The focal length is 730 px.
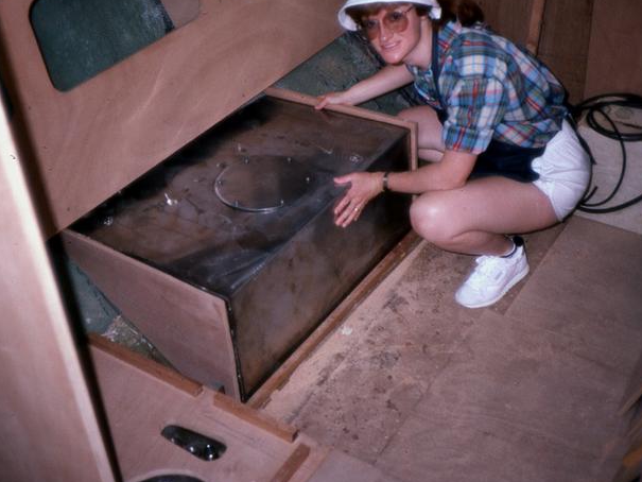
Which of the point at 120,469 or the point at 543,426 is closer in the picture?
the point at 120,469

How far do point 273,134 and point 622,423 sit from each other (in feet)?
3.17

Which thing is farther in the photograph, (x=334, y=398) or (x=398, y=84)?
(x=398, y=84)

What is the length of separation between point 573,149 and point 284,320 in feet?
2.42

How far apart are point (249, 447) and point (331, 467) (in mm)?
134

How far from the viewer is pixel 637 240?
1823mm

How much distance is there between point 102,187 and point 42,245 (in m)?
0.90

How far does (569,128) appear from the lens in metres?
1.64

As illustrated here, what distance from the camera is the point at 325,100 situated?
177 centimetres

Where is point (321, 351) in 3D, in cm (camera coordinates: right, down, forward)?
(0, 24, 157)

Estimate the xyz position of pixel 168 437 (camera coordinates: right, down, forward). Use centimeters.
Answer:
(-25, 32, 117)

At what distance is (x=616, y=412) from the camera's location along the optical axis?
4.60 feet

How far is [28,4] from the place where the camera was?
1.18m

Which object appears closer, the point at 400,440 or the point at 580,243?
the point at 400,440

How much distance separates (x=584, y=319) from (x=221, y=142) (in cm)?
91

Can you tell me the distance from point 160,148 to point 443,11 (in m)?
0.65

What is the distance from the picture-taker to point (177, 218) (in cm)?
147

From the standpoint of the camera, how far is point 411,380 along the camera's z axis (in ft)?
4.93

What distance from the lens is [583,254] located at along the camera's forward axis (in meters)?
1.79

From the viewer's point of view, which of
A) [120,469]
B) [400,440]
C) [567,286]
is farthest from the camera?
[567,286]

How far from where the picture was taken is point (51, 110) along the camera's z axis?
1.27 metres

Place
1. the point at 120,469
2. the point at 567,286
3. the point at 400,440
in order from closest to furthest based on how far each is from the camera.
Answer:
the point at 120,469
the point at 400,440
the point at 567,286

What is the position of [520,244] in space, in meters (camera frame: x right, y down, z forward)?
(0.47, 0.01, 1.70)
